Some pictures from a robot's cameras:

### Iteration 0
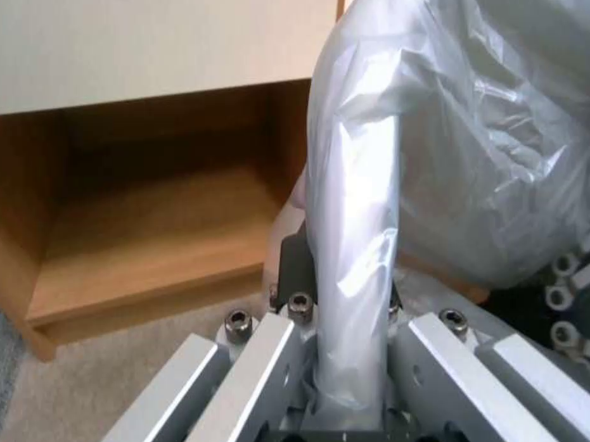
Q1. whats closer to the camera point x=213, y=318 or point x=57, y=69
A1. point x=57, y=69

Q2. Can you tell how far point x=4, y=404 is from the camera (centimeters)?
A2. 40.1


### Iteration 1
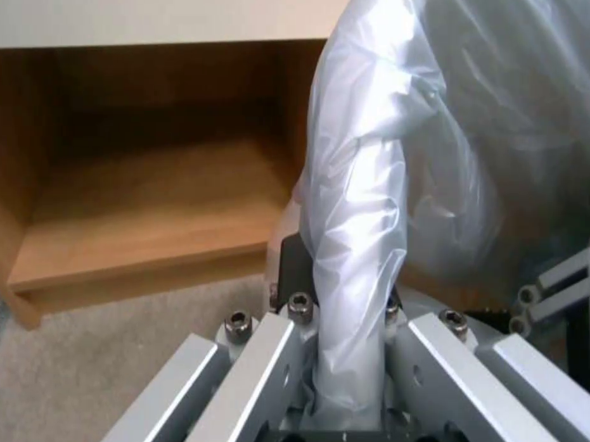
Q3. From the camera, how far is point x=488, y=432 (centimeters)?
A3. 6.3

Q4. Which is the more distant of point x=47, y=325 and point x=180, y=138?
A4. point x=180, y=138

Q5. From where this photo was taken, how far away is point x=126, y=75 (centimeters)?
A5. 56.7


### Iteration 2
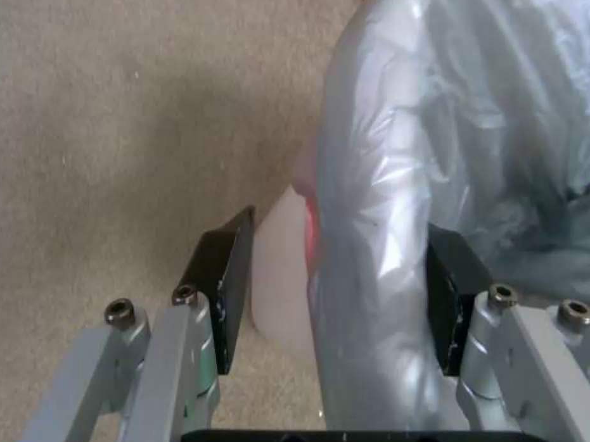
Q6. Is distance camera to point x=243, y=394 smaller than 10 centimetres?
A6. No.

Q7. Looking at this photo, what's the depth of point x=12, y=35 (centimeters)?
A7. 29.8

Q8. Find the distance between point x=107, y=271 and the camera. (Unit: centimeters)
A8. 28.2

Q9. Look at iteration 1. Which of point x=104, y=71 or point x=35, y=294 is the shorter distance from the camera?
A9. point x=35, y=294

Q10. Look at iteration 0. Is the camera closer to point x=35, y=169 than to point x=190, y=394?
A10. No.

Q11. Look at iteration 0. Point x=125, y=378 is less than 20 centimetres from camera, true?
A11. No.

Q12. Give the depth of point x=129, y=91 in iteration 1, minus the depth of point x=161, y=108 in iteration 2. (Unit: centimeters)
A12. 24.9

